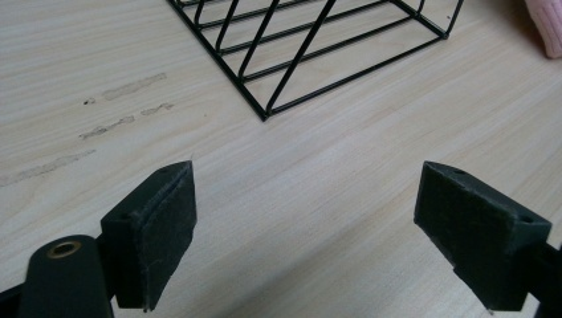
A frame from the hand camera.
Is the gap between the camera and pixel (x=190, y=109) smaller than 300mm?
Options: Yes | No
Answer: Yes
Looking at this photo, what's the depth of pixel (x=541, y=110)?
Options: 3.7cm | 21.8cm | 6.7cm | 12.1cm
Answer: 21.8cm
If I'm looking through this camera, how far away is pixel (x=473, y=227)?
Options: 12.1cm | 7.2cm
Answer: 7.2cm
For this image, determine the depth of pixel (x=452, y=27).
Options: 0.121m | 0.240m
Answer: 0.240m
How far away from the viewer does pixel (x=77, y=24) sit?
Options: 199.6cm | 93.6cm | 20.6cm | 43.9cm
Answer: 20.6cm
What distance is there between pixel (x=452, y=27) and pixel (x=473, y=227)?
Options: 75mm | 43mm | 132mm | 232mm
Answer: 232mm
